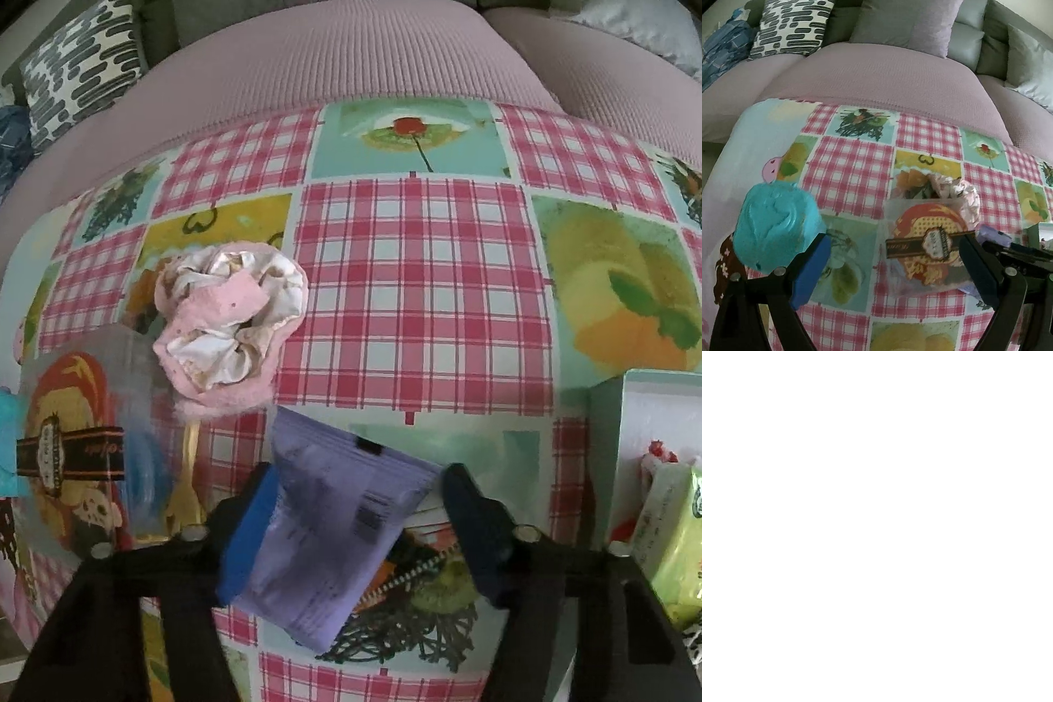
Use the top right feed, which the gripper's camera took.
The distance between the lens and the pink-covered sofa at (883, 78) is 41.9cm.
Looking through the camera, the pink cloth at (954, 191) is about 21.0cm away.
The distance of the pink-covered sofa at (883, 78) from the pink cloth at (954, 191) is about 36.3cm.
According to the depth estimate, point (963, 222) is 16.1cm from the camera.
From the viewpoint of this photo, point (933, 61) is 53.2cm away.
